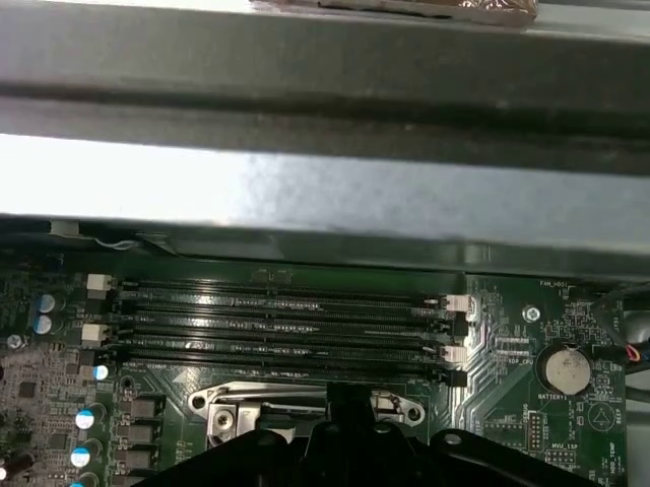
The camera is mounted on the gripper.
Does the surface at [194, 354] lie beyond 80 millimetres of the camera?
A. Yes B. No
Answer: A
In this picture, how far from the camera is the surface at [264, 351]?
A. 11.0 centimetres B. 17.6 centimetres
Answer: B
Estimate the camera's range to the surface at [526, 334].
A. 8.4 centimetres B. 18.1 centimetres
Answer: B
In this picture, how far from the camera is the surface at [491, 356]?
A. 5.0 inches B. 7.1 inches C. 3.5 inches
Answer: B
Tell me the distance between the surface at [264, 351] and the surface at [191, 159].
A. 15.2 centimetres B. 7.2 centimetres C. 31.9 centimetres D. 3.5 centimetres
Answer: A
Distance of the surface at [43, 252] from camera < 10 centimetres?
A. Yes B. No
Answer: B
